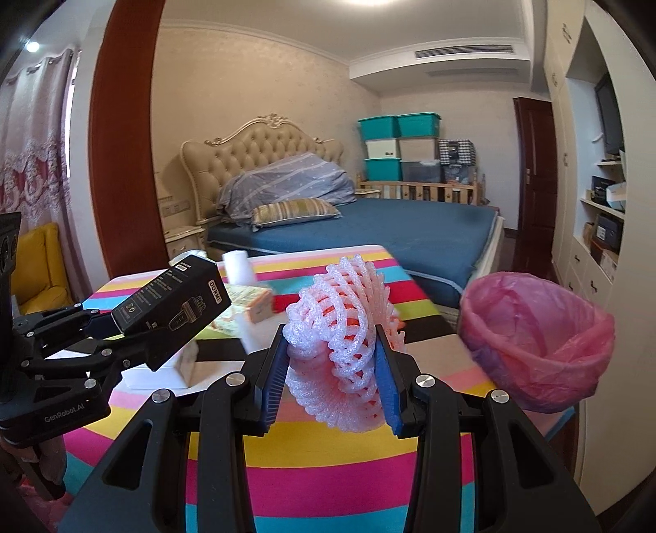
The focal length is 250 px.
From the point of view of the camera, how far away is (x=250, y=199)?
1.772m

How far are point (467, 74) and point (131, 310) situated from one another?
4.271 meters

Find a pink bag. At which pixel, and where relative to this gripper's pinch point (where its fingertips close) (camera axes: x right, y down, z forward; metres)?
(537, 340), offset (0.360, 0.086, 0.189)

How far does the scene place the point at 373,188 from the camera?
3.587 metres

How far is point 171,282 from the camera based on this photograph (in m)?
0.149

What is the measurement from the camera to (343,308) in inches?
4.01

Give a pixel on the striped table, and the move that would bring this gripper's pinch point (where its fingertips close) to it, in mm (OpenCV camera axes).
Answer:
[328, 463], offset (-3, 106, 18)

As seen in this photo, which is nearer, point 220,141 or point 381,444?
point 381,444

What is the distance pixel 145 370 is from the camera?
7.91 inches

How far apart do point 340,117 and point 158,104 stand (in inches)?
96.71

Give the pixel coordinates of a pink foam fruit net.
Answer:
[338, 342]

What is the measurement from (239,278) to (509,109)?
4.240 meters

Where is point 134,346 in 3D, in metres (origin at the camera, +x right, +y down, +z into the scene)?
(-0.116, 0.045, 0.111)

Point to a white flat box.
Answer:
[162,371]

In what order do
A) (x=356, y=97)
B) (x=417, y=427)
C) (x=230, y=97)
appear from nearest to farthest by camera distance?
(x=417, y=427) → (x=230, y=97) → (x=356, y=97)

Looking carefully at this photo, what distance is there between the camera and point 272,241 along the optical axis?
53.80 inches

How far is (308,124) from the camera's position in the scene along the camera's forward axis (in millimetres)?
2707

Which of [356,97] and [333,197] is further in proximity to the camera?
[356,97]

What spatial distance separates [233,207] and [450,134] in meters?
3.481

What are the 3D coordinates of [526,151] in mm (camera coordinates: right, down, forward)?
(2708, -1653, 2408)

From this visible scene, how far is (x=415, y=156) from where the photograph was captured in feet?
9.886
